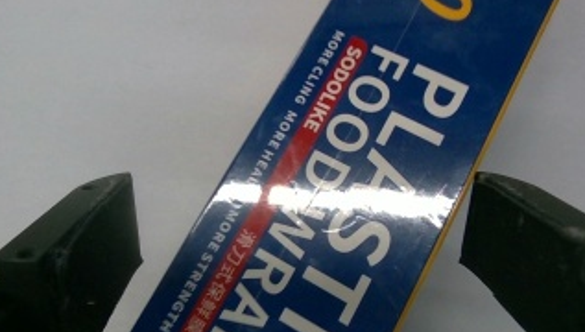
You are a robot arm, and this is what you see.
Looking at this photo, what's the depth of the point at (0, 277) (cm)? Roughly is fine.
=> 6 centimeters
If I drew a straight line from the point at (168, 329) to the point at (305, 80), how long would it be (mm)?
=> 75 millimeters
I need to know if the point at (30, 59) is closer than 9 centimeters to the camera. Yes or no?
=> No
